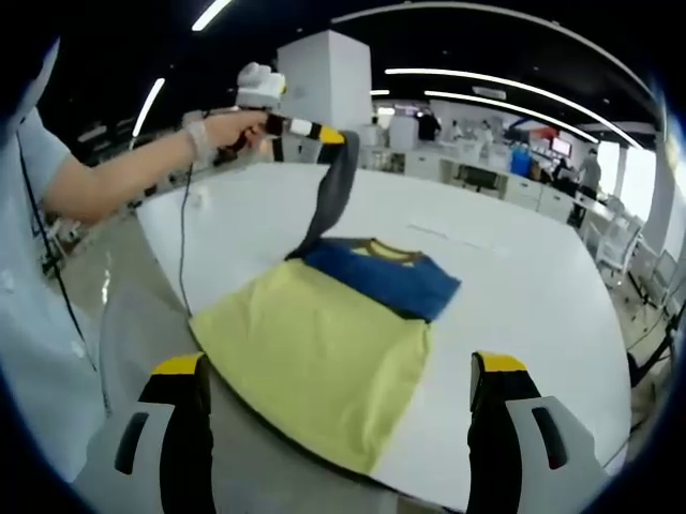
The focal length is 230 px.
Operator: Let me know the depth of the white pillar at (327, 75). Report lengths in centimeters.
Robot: 224.0
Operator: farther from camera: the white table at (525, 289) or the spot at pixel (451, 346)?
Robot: white table at (525, 289)
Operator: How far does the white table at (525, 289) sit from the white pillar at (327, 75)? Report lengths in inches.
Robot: 122.7
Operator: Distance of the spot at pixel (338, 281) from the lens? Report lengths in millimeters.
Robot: 437
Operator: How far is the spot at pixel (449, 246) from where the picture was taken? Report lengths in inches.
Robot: 21.0
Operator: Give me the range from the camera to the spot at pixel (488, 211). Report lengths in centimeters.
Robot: 75.8
